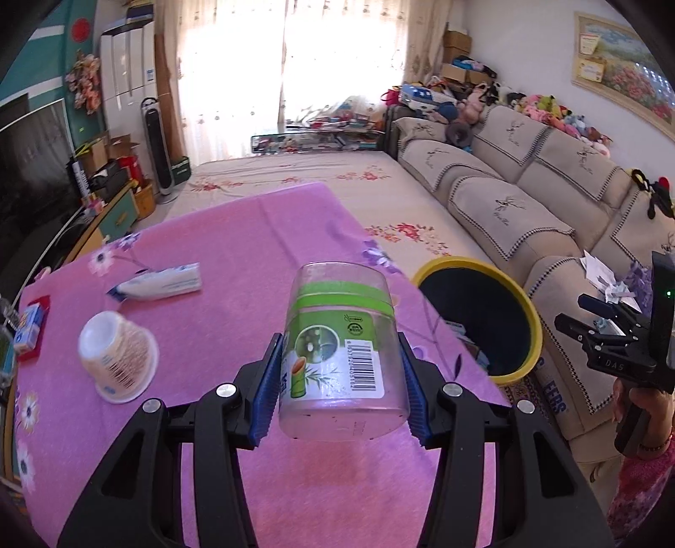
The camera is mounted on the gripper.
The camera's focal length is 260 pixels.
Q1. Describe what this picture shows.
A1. A gripper holds a clear plastic container over a cloth-covered table with a paper cup and a tube on it, in a living room with a sofa, a bin, stuffed toys and a second hand-held gripper at the right.

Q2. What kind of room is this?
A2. A living room

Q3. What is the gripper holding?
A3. A clear plastic jar with a green label

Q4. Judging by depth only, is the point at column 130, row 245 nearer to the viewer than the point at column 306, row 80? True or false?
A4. true

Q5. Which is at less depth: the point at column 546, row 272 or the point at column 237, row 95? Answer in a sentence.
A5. Checking the point at column 546, row 272 against the point at column 237, row 95, the one with less depth is the point at column 546, row 272.

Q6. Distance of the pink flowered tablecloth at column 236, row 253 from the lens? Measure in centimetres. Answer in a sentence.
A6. In camera coordinates, the pink flowered tablecloth at column 236, row 253 has a depth of 30.8cm.

